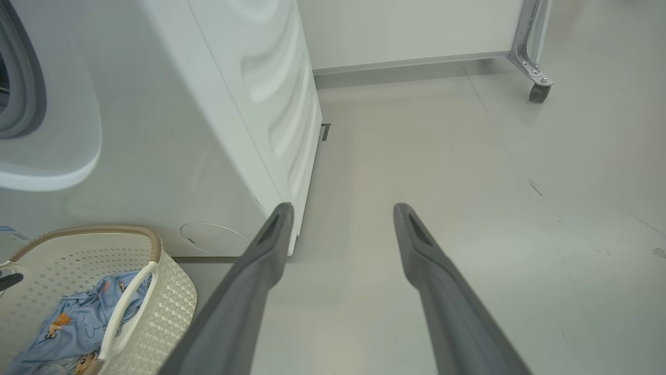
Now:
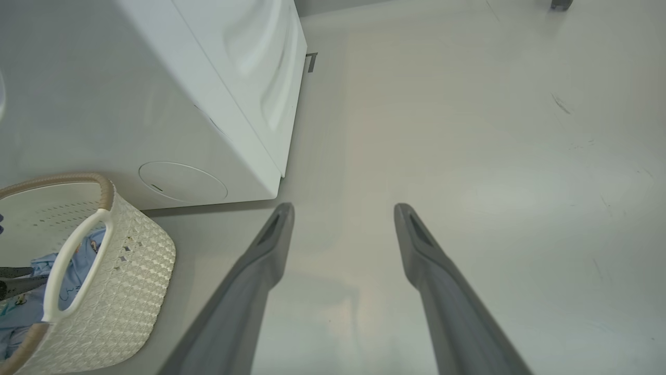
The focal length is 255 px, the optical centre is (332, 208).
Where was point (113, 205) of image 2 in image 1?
[160, 258]
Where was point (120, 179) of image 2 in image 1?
[162, 232]
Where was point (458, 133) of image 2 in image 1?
[450, 206]
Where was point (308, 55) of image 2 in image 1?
[322, 125]
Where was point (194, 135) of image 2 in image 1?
[237, 206]
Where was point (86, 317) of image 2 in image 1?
[127, 357]
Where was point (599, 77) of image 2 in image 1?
[569, 164]
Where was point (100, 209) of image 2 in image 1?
[151, 262]
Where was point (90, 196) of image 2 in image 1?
[132, 244]
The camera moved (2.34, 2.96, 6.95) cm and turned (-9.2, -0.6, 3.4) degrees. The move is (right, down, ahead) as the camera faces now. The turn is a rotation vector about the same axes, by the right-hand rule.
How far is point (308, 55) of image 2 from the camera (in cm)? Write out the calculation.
Same point in image 1: (322, 125)
Lens distortion: small
Without the rotation = (322, 125) rotated by (9.2, 0.6, -3.4) degrees = (318, 78)
Disparity in y = 78 - 55 = 23 px
Pixels from centre = 78 - 208 = -130 px
Depth = (focal length * move down - pixels from centre * move ahead) / disparity = (255 * 2.96 - (-130) * 6.95) / 23 = (754.8 - (-903.5)) / 23 = 1658.3 / 23 = 72.1 cm
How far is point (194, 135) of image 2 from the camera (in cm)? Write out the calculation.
Same point in image 1: (237, 206)
Lens distortion: small
Without the rotation = (237, 206) rotated by (9.2, 0.6, -3.4) degrees = (238, 170)
Disparity in x = 238 - 194 = 44 px
Pixels from centre = 238 - 332 = -94 px
Depth = (focal length * move right - pixels from centre * move ahead) / disparity = (255 * 2.34 - (-94) * 6.95) / 44 = (596.7 - (-653.3)) / 44 = 1250 / 44 = 28.4 cm
